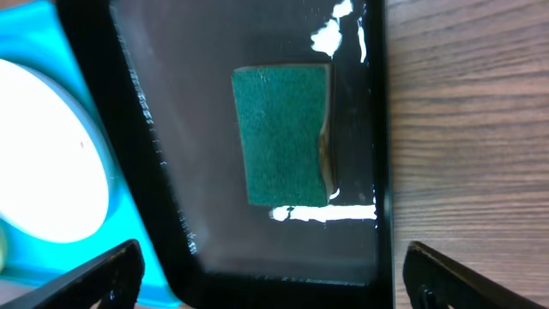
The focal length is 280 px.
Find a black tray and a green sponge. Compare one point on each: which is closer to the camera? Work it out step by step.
Black tray: pixel (198, 129), depth ≈ 21.6 cm
Green sponge: pixel (283, 138), depth ≈ 17.2 cm
Depths: 17.2 < 21.6
Closer: green sponge
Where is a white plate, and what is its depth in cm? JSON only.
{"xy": [43, 154], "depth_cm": 26.9}
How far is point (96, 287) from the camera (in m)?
0.07
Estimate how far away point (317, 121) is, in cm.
16.0
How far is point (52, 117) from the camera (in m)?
0.24
